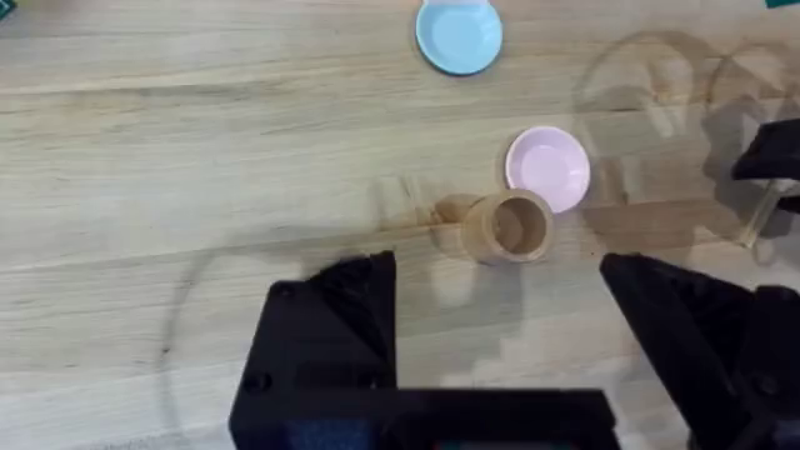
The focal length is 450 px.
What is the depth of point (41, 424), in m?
0.340
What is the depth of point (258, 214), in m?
0.377
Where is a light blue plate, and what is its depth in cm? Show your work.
Position in the image: (459, 29)
Endpoints: (416, 38), (501, 38)
Apparent size = 501 - 416 = 85 px
Physical size ≈ 7.8 cm
Depth = focal length × physical size / apparent size = 450 × 7.8 / 85 = 41.3 cm
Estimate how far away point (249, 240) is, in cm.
37.4
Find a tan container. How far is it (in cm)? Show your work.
Position in the image: (506, 229)
Endpoints: (462, 229), (552, 223)
Apparent size = √((552 - 462)² + (229 - 223)²) = 90 px
Physical size ≈ 7.2 cm
Depth = focal length × physical size / apparent size = 450 × 7.2 / 90 = 36.0 cm
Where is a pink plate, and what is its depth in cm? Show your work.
Position in the image: (548, 170)
Endpoints: (511, 145), (587, 186)
Apparent size = √((587 - 511)² + (186 - 145)²) = 86 px
Physical size ≈ 7.9 cm
Depth = focal length × physical size / apparent size = 450 × 7.9 / 86 = 41.3 cm
